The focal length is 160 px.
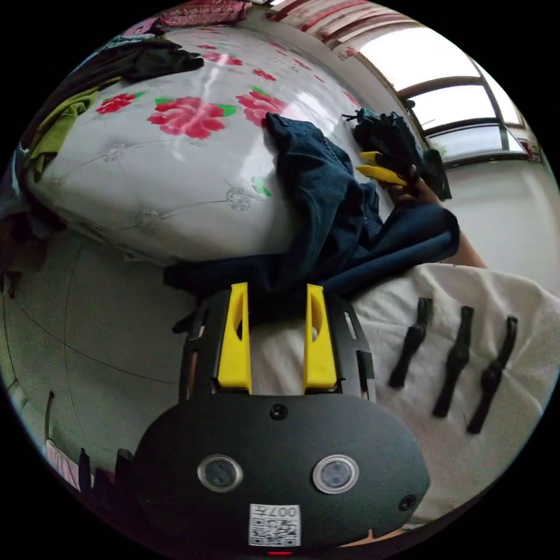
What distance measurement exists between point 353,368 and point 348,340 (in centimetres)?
1.6

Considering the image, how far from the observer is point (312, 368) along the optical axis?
2.59 inches

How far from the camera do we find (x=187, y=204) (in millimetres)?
172

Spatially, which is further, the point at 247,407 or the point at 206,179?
the point at 206,179

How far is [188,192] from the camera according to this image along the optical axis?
168 mm

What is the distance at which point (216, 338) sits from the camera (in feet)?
0.250

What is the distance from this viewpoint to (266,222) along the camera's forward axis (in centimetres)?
22.4

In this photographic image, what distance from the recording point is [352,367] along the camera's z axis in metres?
0.065

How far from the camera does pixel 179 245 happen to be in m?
0.196

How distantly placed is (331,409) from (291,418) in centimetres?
1.4

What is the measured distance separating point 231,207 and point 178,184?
0.077m

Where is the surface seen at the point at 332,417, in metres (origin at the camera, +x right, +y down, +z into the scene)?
(0.017, 0.045, 0.043)

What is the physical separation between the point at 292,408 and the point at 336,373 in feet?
0.088

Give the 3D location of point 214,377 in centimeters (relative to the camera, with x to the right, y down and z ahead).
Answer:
(-2.8, 4.0, 6.0)

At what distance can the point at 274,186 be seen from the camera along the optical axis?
9.35 inches

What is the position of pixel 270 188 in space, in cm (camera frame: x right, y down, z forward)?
(-1.7, -14.9, 23.1)

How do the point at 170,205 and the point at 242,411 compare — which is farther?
the point at 170,205

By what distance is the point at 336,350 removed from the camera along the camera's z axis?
73mm

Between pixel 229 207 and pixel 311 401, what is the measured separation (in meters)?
0.221

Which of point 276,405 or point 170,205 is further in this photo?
point 170,205
